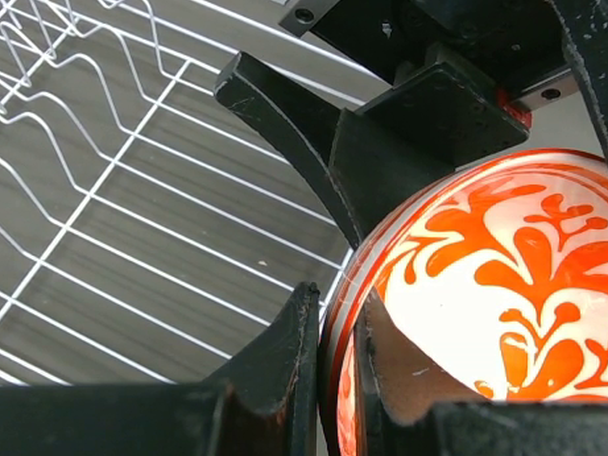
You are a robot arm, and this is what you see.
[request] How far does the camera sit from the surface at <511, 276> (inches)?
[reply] 6.3 inches
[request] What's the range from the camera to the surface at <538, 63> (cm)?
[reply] 16.5 centimeters
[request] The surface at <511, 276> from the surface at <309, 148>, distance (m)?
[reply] 0.079 meters
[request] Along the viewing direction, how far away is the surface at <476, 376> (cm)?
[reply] 16.6 centimeters
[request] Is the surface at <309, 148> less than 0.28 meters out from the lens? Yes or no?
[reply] yes
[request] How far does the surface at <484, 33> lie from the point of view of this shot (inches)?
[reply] 5.7 inches
